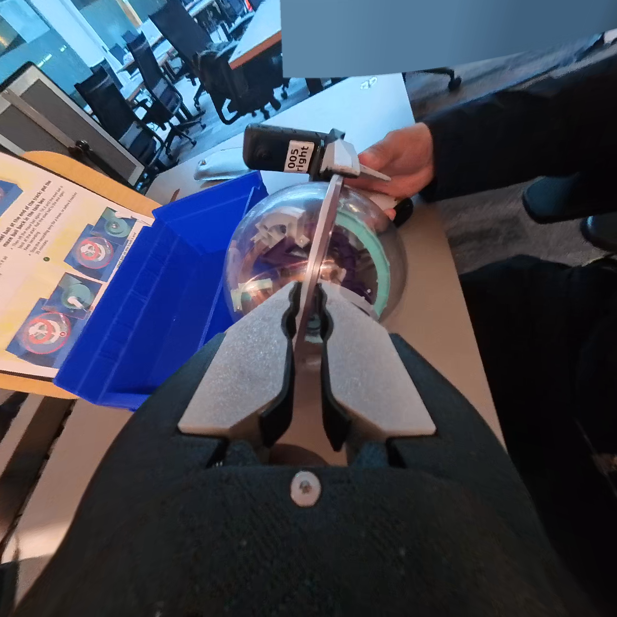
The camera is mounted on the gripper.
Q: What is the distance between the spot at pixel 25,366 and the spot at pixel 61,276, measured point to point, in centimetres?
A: Just about 12.2 cm.
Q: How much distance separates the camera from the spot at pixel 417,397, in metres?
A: Looks like 0.072 m.
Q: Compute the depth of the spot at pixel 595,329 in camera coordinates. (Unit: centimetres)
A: 30.7 cm.
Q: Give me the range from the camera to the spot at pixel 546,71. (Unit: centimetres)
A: Its depth is about 140.9 cm.
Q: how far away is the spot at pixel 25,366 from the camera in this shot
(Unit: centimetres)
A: I'd estimate 31.0 cm.
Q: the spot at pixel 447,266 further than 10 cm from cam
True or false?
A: true
